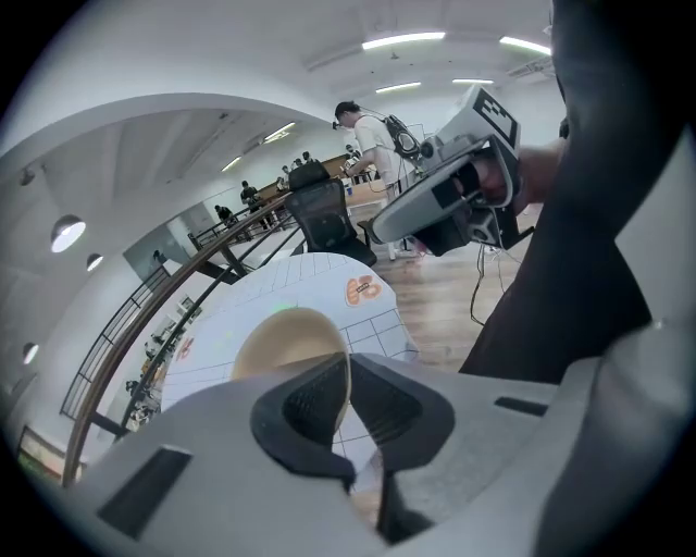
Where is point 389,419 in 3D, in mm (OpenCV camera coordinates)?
(23, 75, 67)

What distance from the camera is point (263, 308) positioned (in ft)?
1.91

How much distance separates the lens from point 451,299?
1.18 metres

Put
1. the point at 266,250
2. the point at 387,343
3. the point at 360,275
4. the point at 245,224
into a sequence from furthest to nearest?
the point at 266,250
the point at 245,224
the point at 360,275
the point at 387,343

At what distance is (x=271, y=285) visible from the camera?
69.2 cm

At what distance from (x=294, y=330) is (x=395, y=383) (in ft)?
0.33

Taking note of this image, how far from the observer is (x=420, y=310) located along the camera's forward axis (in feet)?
3.95

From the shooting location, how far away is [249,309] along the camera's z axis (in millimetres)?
603

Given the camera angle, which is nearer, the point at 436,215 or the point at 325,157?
the point at 436,215

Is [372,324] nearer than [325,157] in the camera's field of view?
Yes

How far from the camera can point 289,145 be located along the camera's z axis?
445.6 centimetres

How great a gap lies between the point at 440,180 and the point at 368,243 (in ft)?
4.12

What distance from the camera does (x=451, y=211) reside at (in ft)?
0.39

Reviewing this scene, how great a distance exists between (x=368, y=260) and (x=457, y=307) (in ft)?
2.61

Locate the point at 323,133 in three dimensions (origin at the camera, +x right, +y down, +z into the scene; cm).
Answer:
(-72.0, -468.0, 429.2)

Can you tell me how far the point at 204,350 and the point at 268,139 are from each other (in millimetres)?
6488

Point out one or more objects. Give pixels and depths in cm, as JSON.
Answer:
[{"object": "bowl", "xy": [285, 346], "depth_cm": 13.8}]

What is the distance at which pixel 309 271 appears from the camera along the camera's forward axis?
2.245 ft
